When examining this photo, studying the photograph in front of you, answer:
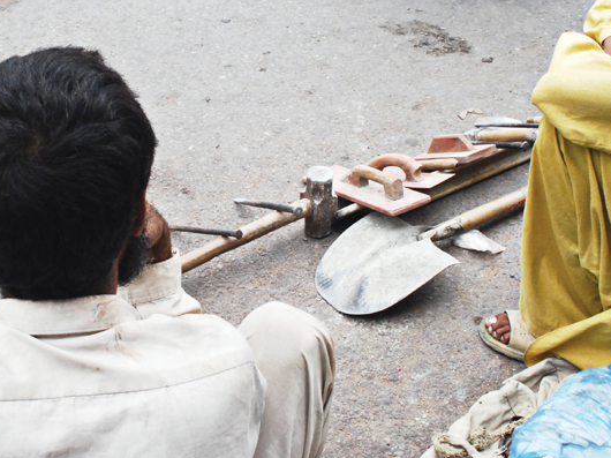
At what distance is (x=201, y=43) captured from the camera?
13.0 feet

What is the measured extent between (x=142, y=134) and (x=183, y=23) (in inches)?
128

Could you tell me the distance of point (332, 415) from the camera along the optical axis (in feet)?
6.82

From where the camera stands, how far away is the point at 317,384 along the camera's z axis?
1.37 meters

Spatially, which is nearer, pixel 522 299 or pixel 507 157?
pixel 522 299

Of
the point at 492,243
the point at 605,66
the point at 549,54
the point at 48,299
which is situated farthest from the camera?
the point at 549,54

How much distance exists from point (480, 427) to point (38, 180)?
1.38 m

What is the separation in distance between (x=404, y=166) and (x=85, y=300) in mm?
1776

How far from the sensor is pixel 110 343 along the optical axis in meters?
1.01

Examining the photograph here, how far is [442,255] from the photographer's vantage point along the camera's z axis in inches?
95.3

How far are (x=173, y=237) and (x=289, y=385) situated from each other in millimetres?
1459

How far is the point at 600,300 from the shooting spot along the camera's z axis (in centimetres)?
214

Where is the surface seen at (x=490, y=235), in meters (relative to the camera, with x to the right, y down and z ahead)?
(0.65, 0.02, 2.74)

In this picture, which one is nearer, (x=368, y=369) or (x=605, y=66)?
(x=605, y=66)

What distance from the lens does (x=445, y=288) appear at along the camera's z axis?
252cm

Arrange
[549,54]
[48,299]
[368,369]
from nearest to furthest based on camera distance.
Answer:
1. [48,299]
2. [368,369]
3. [549,54]

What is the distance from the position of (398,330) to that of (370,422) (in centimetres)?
37

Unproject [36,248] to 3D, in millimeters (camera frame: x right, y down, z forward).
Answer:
(-351, 26, 980)

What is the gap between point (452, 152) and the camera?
2855 millimetres

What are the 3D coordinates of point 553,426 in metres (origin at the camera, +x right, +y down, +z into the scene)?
(0.57, 0.45, 1.83)

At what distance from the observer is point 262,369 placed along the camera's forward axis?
132 centimetres

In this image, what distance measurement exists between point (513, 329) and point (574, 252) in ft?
1.04

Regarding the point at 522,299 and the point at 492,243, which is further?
the point at 492,243
